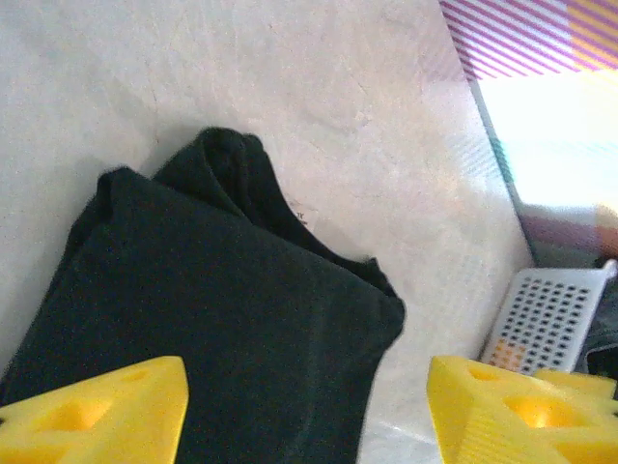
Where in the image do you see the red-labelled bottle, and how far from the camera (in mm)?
Not in the image
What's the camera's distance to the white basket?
468 mm
